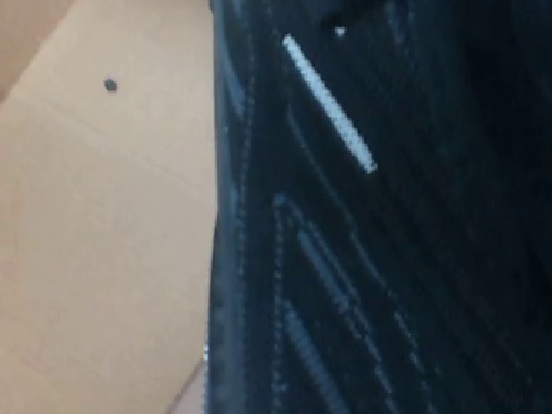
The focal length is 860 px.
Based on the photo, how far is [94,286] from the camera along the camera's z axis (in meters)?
0.381

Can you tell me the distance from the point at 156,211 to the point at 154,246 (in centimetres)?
1.6

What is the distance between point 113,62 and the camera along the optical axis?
1.371 feet

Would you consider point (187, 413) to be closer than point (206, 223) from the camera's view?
Yes

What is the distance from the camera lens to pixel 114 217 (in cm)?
39.0

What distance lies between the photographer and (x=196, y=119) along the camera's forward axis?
397 millimetres

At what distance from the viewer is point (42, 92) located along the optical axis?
420 millimetres

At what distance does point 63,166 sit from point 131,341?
0.092 meters

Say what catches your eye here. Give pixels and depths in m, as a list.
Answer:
- box floor (54,231): 0.395 m

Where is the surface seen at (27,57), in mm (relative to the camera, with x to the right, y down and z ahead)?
(-120, -72, 424)

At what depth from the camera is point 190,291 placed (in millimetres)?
370

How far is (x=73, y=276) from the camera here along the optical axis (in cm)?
38.6

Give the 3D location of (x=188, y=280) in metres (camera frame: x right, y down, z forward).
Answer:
(-0.037, 0.032, 0.372)

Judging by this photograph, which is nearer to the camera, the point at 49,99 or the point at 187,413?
the point at 187,413

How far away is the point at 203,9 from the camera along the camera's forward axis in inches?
16.36

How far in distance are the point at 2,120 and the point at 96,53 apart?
0.055 meters

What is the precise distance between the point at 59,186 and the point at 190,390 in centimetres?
19.3

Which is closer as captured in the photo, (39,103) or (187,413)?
(187,413)
